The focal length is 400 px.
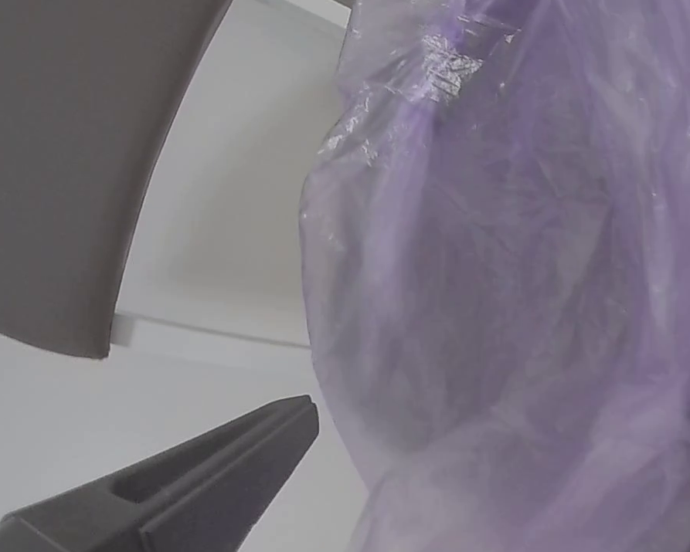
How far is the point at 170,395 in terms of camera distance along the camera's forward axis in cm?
35.2

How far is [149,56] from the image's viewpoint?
0.975 ft

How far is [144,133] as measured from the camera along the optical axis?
0.31 meters

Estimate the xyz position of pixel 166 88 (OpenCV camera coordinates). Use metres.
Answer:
(-0.152, -0.141, 0.309)

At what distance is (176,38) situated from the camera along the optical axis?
304 millimetres

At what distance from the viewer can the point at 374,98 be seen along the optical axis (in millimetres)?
209

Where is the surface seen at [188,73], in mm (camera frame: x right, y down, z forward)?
(-141, -160, 321)

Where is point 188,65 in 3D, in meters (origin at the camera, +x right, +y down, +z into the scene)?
(-0.141, -0.165, 0.316)

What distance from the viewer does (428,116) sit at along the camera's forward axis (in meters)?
0.20

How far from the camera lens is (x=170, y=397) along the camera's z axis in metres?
0.35

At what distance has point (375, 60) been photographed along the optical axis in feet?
0.67

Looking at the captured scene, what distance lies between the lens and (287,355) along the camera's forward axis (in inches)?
14.65
